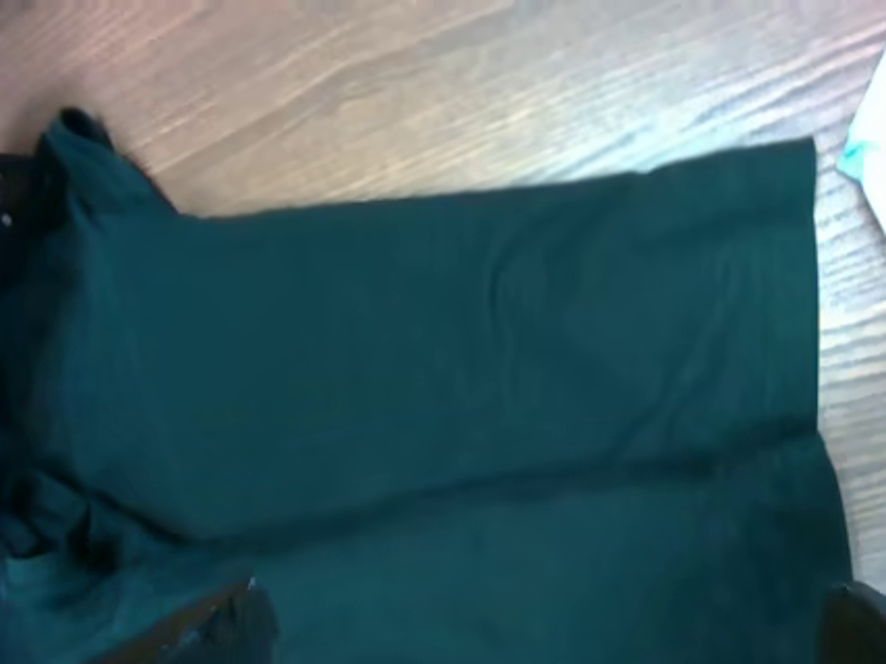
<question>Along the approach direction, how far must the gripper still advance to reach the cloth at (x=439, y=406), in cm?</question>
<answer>26.0</answer>
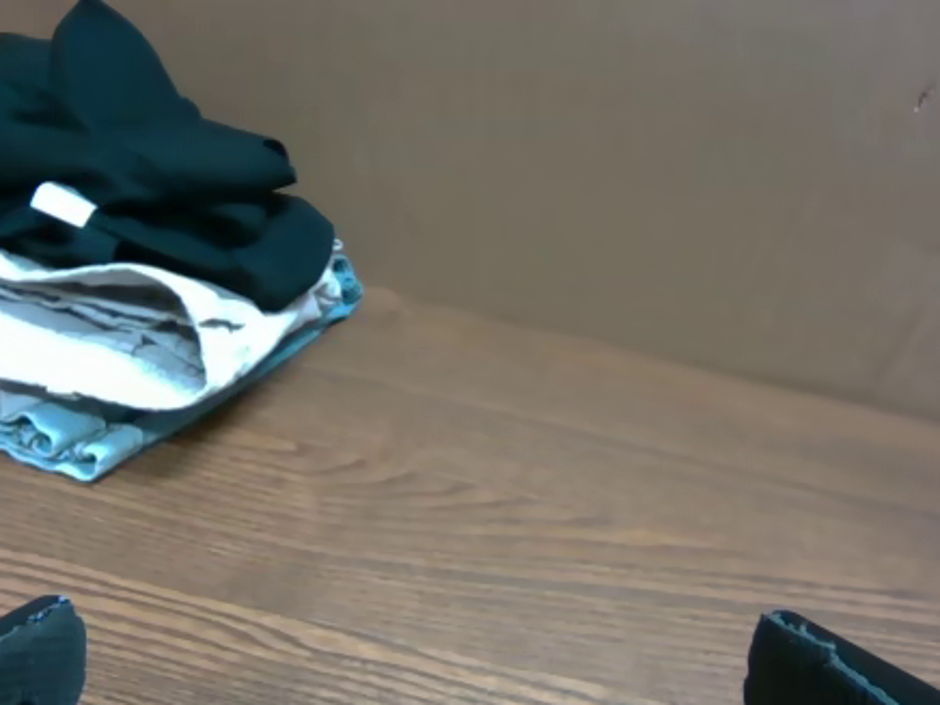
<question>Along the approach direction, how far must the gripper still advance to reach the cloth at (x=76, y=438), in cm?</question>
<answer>22.3</answer>
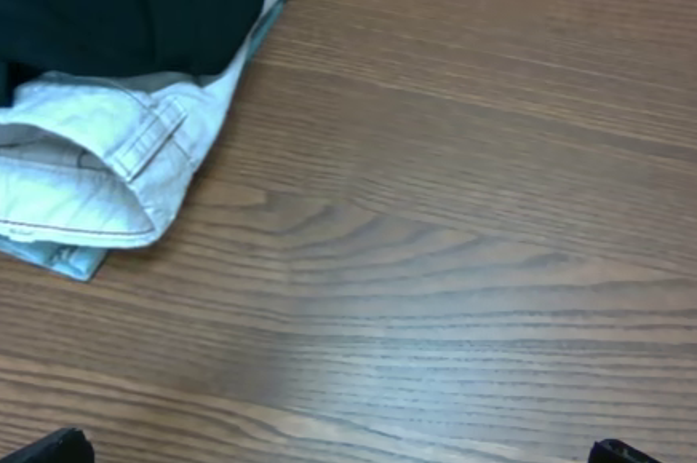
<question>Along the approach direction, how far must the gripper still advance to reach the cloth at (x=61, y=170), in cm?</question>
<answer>17.4</answer>
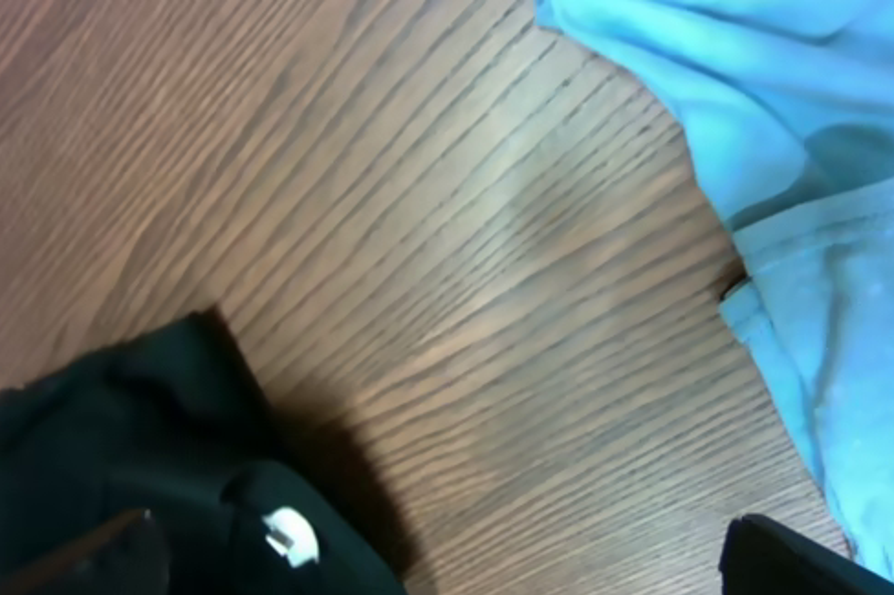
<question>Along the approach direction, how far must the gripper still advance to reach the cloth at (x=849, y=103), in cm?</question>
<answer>11.6</answer>
